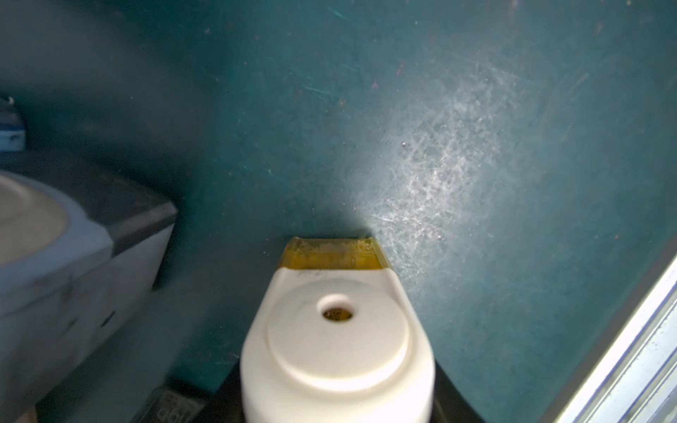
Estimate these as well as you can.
The spot at (568, 354) sits 0.15 meters from the camera.
The spot at (455, 180) sits 0.12 meters from the camera.
Looking through the camera, the spot at (211, 277) is about 0.13 meters away.
The camera sees the spot at (303, 70) at a depth of 0.11 meters.
The estimated depth of the spot at (474, 323) from the camera is 0.14 meters.
The distance from the camera to the spot at (136, 105) is 0.11 meters.
The camera is separated from the spot at (309, 171) by 0.12 meters.
